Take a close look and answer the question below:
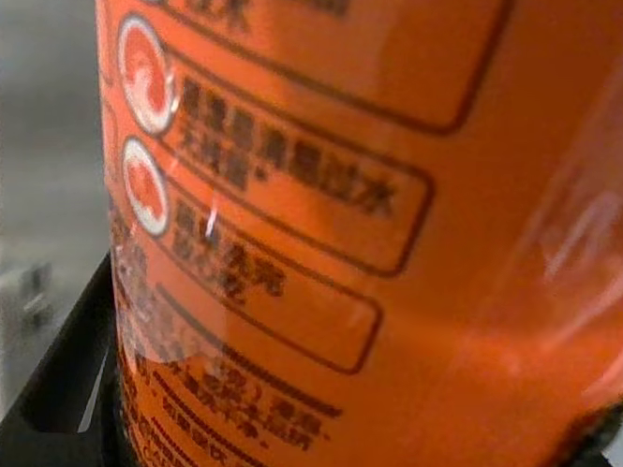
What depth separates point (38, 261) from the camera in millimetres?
383

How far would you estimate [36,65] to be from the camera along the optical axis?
351 millimetres

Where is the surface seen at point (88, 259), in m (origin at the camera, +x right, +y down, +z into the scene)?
(-0.157, 0.018, 0.413)

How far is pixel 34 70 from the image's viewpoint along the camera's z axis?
35.1 centimetres

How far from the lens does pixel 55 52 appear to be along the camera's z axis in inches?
14.13

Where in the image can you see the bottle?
(363,265)

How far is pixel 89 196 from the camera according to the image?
401mm

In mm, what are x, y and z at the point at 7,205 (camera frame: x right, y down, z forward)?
(-189, -18, 357)

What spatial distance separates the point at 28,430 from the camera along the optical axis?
7.3 centimetres

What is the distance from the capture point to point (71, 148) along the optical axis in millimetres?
384

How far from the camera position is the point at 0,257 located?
361mm
